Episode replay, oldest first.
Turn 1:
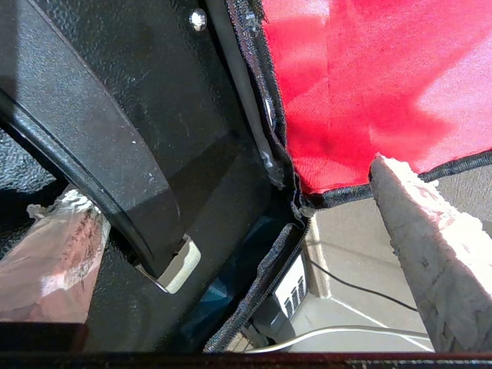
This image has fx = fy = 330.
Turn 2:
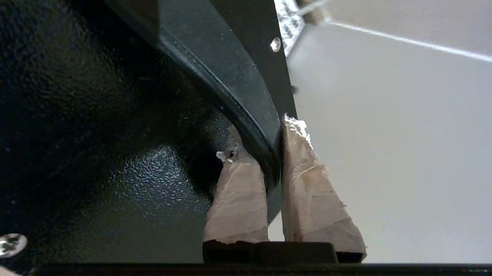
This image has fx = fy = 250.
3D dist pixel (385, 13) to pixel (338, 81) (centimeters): 14.5
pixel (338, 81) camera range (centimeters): 44.9
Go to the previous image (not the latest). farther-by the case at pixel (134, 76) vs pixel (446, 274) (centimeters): 4.3
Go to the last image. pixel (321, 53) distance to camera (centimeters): 46.1
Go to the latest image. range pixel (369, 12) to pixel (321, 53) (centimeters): 13.8
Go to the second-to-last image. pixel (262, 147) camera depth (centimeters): 19.7
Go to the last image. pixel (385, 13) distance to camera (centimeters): 31.6
